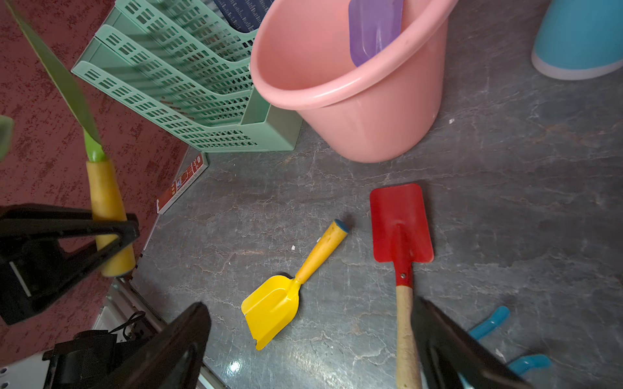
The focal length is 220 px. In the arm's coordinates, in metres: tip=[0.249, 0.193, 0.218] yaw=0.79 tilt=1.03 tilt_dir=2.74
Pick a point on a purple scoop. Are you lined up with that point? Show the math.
Purple scoop: at (375, 17)
Going straight down, the gripper lands at: (396, 310)
Offset right in the image ≈ 0.045 m, after correcting for the viewing angle (in raw pixels, the point is left of the landing spot)
Offset up in the image ≈ 0.305 m
Image right, in the arm's axes = (cos(yaw), sin(yaw)) = (cos(0.79), sin(0.79)) = (0.704, 0.710)
Image up, in the arm's axes = (-sin(yaw), cos(yaw)) = (-0.710, 0.704)
Move = offset right * image right + offset up * image up = 0.045 * (0.704, 0.710) + 0.305 * (-0.710, 0.704) = (-0.185, 0.247) m
Goal = tip + move = (0.249, 0.193) + (-0.185, 0.247) = (0.064, 0.440) m
Length of the move = sqrt((-0.185)^2 + 0.247^2) = 0.309 m
Lined up (within 0.02 m)? 0.309 >= 0.02, so no
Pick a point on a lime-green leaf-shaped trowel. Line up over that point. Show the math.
Lime-green leaf-shaped trowel: at (107, 203)
Going straight down, the gripper lands at: (396, 310)
Offset right in the image ≈ -0.186 m
Offset up in the image ≈ 0.077 m
Image right, in the arm's axes = (cos(yaw), sin(yaw)) = (cos(0.79), sin(0.79)) = (0.704, 0.710)
Image up, in the arm's axes = (-sin(yaw), cos(yaw)) = (-0.710, 0.704)
Move = offset right * image right + offset up * image up = -0.186 * (0.704, 0.710) + 0.077 * (-0.710, 0.704) = (-0.186, -0.078) m
Goal = tip + move = (0.249, 0.193) + (-0.186, -0.078) = (0.063, 0.115) m
Length of the move = sqrt((-0.186)^2 + (-0.078)^2) = 0.202 m
Lined up already (within 0.02 m)? 0.202 >= 0.02, so no
